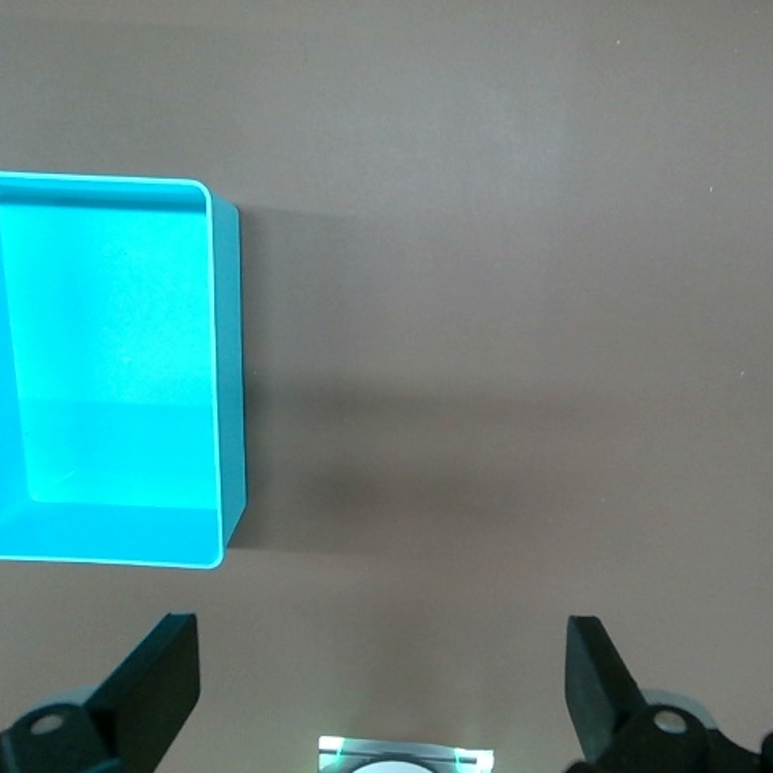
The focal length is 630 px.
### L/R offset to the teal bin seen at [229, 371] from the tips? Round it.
left by 16 cm

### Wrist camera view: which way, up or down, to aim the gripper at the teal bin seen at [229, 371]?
up

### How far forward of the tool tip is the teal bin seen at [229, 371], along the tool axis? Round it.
about 39 cm

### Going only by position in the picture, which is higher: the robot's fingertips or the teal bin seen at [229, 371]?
the teal bin seen at [229, 371]

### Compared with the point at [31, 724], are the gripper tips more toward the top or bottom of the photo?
top

